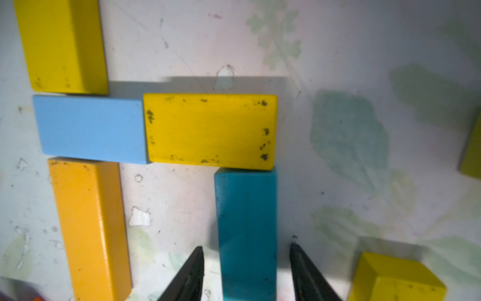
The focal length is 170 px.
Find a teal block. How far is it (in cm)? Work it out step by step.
Location: (246, 189)
Edge pixels: (218, 234), (276, 234)
Size in pixels = 276 - 218 = 58 px
Real size ~ 2.7 cm
Depth = focal length * real size / size in pixels = 170 * 2.7 / 58 = 7.9 cm
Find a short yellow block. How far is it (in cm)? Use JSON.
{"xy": [388, 278], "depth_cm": 7.8}
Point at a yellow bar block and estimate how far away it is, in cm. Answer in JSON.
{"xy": [61, 31], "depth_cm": 7.5}
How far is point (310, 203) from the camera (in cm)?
9.0
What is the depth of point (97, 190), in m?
0.092
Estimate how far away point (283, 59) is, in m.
0.078
